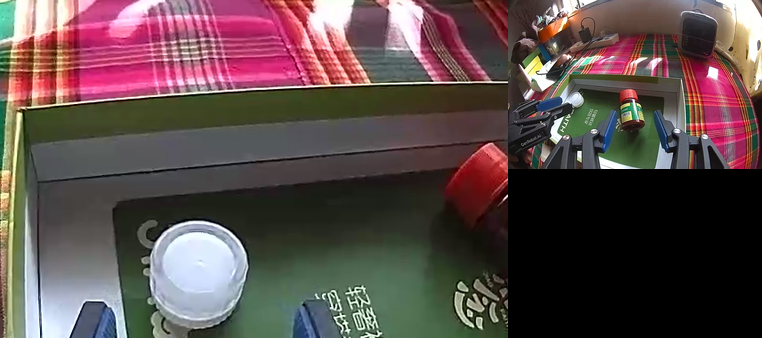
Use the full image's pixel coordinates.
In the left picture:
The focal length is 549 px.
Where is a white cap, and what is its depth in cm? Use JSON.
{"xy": [200, 274], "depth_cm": 15.0}
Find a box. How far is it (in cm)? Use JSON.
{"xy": [292, 105], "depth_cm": 18.3}
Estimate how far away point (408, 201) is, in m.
0.196
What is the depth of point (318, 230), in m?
0.184
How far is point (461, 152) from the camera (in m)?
0.212
